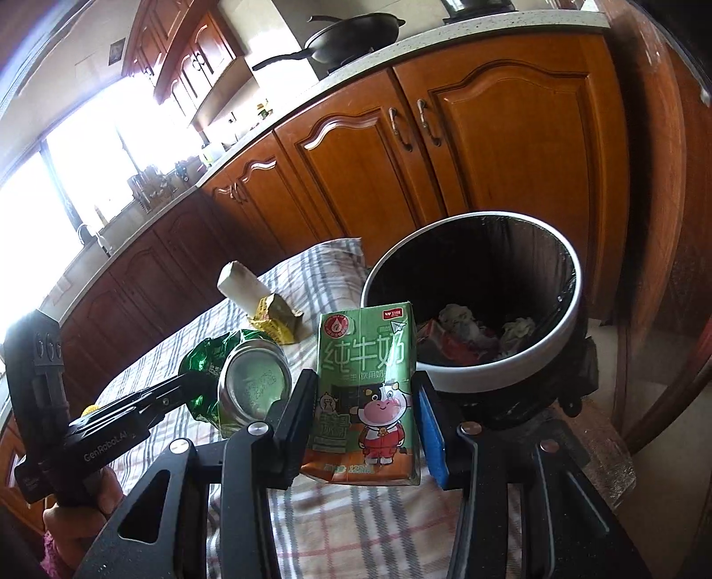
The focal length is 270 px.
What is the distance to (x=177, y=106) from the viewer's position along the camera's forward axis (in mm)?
1210

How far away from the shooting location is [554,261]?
0.718 feet

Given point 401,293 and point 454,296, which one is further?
point 454,296

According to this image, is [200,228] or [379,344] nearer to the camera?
[379,344]

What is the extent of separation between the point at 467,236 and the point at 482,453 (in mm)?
277

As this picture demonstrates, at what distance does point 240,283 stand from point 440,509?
32.3cm

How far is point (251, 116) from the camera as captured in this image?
1357mm

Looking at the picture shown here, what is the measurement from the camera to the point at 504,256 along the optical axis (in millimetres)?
288

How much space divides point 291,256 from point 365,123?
79.1 centimetres

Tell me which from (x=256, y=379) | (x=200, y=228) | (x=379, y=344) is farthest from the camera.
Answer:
(x=200, y=228)

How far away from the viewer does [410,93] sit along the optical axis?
1.463ft

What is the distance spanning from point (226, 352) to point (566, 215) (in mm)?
637

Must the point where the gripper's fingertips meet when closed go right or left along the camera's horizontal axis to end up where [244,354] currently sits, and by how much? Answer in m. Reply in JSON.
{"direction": "left", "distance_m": 0.070}

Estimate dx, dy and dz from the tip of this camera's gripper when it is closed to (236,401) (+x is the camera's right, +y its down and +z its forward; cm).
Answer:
(-7.0, 1.7, 0.4)

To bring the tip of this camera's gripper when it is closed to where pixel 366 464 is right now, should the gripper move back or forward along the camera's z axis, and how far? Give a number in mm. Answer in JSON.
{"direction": "back", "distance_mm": 39}

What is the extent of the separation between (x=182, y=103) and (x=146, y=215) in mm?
812

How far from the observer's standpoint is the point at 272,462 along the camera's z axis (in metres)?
0.070

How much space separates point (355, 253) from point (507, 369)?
329 mm

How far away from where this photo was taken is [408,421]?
3.88 inches

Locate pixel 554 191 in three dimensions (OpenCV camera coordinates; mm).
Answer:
(395, -233, 426)

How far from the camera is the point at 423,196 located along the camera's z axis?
0.636m

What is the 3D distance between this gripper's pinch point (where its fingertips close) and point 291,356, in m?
0.168

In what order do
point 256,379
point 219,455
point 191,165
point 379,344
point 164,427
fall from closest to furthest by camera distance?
point 219,455 < point 379,344 < point 256,379 < point 164,427 < point 191,165

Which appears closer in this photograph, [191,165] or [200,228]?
[200,228]

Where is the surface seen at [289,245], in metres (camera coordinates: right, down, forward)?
(-0.325, -0.267, 1.184)

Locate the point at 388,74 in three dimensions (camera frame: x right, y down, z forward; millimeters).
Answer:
(55, -486, 425)

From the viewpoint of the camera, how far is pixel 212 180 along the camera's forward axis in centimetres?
113.5
